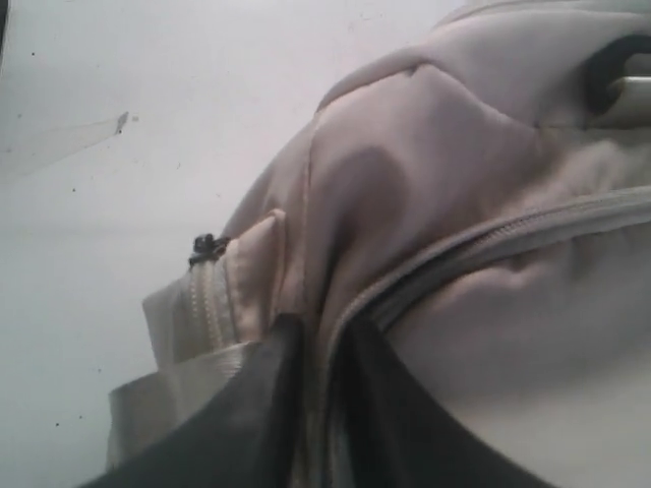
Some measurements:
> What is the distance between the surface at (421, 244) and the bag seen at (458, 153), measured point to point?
In the real scene, the surface at (421, 244) and the bag seen at (458, 153) are separated by 29 mm, point to point.
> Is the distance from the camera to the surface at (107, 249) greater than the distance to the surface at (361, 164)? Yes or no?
yes
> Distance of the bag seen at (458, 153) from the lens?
The bag seen at (458, 153) sits 136 mm from the camera.
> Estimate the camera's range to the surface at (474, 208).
The surface at (474, 208) is at a depth of 137 mm.
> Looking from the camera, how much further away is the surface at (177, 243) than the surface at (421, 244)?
The range offset of the surface at (177, 243) beyond the surface at (421, 244) is 153 mm.
